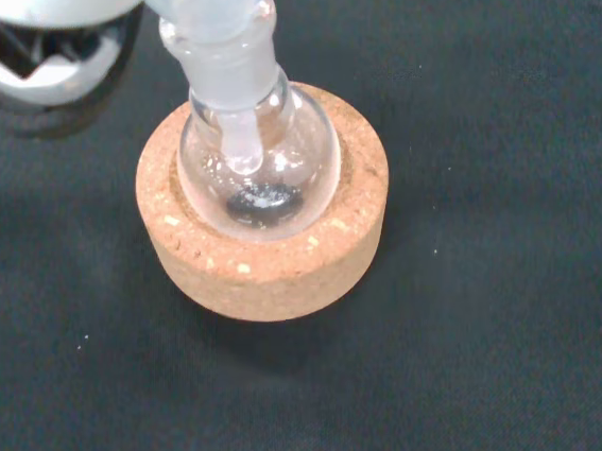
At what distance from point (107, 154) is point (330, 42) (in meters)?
0.106

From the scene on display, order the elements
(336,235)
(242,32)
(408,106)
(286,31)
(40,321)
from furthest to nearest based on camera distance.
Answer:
(286,31) > (408,106) > (40,321) > (336,235) > (242,32)

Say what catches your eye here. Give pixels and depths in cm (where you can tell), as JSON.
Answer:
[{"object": "bulb", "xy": [259, 169], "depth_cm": 19.1}, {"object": "cork ring", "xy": [265, 250]}]

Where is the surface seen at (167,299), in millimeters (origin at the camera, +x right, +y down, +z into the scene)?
(-45, 25, 216)

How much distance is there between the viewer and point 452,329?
0.681 feet

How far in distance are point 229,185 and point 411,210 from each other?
7.3 centimetres

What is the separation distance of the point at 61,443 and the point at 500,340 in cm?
13.7

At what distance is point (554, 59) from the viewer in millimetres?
272

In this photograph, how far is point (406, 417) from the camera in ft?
0.633

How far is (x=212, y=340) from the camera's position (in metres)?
0.207

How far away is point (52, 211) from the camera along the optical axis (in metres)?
0.237

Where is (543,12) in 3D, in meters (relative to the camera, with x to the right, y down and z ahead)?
(0.105, -0.093, 0.288)

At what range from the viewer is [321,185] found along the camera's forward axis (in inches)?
7.82

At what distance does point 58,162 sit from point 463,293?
0.516 feet

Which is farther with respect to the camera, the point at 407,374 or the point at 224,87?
the point at 407,374

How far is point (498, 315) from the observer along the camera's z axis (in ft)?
0.689

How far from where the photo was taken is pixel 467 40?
0.280 metres

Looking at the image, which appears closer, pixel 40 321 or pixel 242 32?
pixel 242 32
